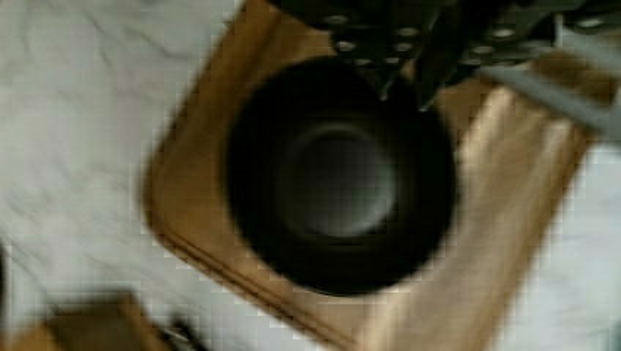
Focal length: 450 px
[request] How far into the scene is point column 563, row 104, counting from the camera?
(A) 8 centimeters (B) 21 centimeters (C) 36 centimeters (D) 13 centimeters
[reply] C
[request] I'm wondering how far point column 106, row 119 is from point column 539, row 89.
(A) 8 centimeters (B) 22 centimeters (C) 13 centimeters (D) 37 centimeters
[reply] D
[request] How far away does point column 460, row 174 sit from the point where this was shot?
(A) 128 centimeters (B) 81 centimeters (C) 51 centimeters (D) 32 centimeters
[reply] D
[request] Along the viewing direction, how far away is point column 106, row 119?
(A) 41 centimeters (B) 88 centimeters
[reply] A
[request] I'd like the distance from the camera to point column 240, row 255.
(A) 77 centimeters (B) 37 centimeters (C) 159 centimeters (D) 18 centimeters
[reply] B
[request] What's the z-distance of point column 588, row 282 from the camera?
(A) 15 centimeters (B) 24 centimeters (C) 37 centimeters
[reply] C
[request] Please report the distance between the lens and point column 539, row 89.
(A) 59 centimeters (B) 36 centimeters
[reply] B
